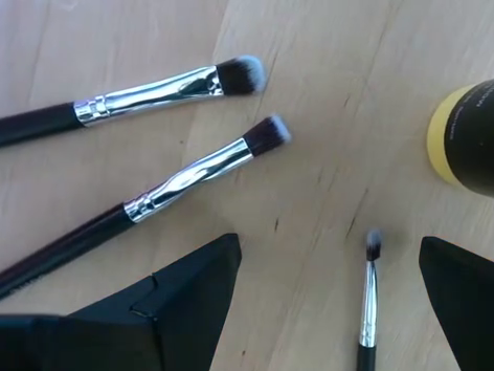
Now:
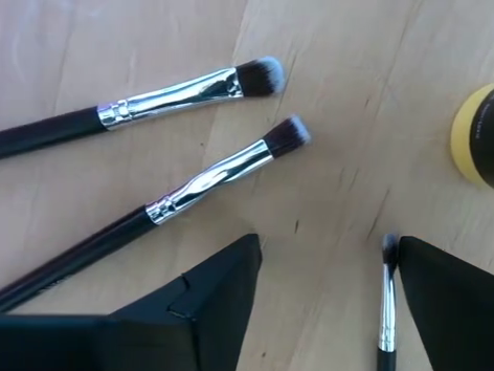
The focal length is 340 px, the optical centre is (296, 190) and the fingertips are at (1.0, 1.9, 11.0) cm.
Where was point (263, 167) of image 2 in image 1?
[243, 165]
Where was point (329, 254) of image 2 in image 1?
[310, 251]
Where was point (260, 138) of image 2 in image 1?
[240, 137]
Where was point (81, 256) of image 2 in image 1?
[55, 254]
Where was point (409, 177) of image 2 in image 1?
[387, 176]
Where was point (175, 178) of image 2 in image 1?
[154, 176]
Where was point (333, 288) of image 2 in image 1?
[313, 285]
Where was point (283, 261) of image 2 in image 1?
[263, 259]
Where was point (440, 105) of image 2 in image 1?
[417, 105]
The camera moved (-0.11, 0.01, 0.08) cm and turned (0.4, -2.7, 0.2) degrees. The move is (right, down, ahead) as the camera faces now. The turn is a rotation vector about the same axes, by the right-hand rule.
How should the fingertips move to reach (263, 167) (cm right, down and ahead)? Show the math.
Match in image 1: (243, 165)
Lens distortion: small
Corrected for the turn = (243, 165) rotated by (-0.4, 2.7, -0.2) degrees = (259, 168)
Disparity in x = 259 - 263 = -4 px, too small to triangulate
Depth by eye ≈ 9.2 cm
Right of the camera = (x - centre x) × depth / focal length = (263 - 296) × 9.2 / 340 = -0.9 cm
Down from the camera = (y - centre y) × depth / focal length = (167 - 190) × 9.2 / 340 = -0.6 cm
From the fingertips = (right, down, depth) - fingertips = (-0.9, -0.6, 9.2) - (1.0, 1.9, 11.0) = (-1.9, -2.5, -1.8) cm
If I closed now, would that point be between the fingertips? no
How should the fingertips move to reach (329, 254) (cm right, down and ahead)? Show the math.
Match in image 1: (310, 251)
Lens distortion: small
Corrected for the turn = (310, 251) rotated by (-0.4, 2.7, -0.2) degrees = (326, 254)
Disparity in x = 326 - 329 = -3 px, too small to triangulate
Depth by eye ≈ 9.8 cm
Right of the camera = (x - centre x) × depth / focal length = (329 - 296) × 9.8 / 340 = 1.0 cm
Down from the camera = (y - centre y) × depth / focal length = (254 - 190) × 9.8 / 340 = 1.8 cm
From the fingertips = (right, down, depth) - fingertips = (1.0, 1.8, 9.8) - (1.0, 1.9, 11.0) = (0.0, -0.1, -1.2) cm
If I closed now, would that point be between the fingertips? yes
